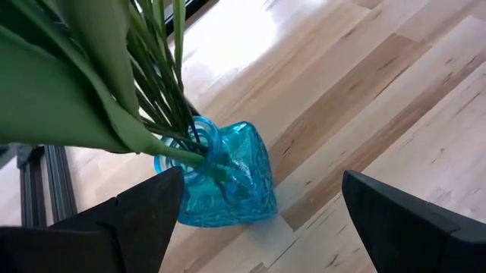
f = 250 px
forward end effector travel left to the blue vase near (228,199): 2.0 inches.
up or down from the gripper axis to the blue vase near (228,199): Down.
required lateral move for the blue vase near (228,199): Left.
